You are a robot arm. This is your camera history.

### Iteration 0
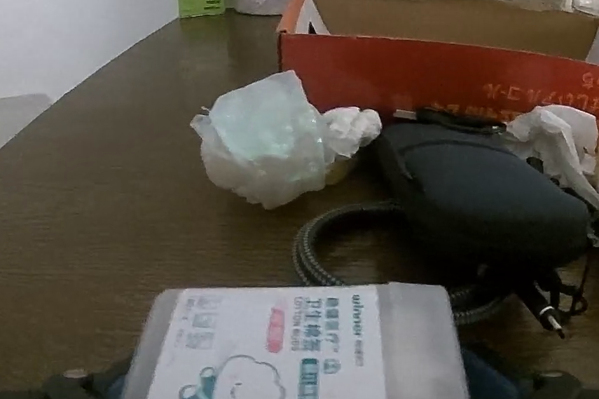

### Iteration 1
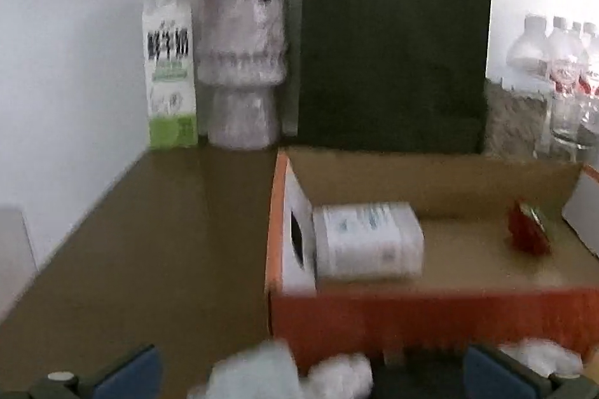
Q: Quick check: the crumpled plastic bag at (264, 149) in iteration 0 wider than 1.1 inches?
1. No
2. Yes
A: 2
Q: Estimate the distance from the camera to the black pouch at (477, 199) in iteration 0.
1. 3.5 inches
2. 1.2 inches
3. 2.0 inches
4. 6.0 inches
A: 4
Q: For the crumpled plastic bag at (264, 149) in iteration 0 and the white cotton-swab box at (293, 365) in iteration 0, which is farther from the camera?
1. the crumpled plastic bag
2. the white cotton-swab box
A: 1
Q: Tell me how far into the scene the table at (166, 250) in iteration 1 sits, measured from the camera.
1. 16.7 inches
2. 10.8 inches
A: 1
